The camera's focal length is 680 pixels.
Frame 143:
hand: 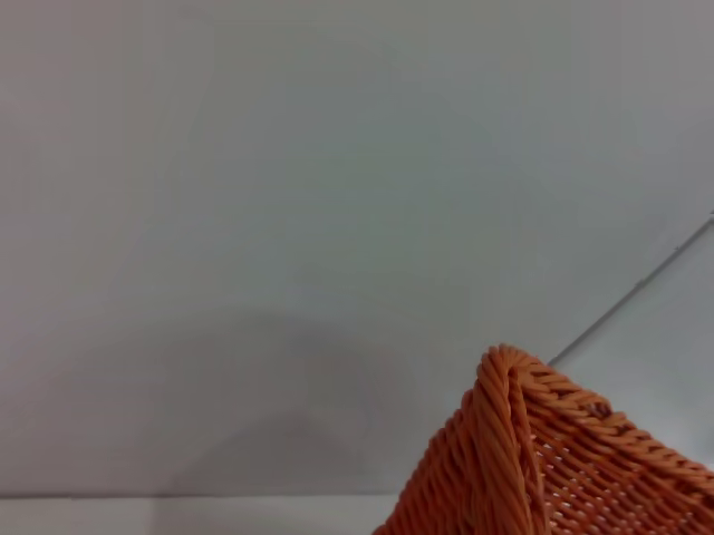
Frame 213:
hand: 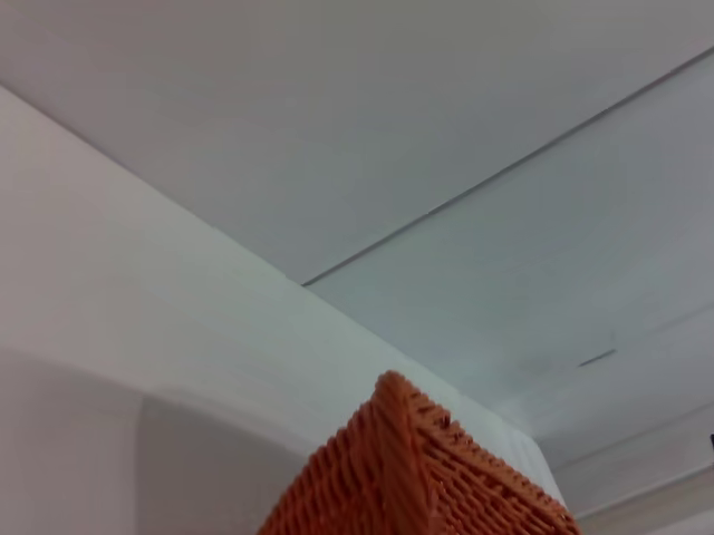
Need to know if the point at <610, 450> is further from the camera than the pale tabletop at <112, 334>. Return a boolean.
True
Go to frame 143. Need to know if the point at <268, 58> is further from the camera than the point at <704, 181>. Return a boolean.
False
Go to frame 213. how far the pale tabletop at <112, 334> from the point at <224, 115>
~0.132 metres
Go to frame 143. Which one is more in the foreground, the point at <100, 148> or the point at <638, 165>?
Should be the point at <100, 148>.
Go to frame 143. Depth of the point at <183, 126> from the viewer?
The camera is 0.175 metres from the point at <183, 126>.
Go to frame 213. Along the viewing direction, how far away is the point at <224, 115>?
I'd estimate 0.357 metres.
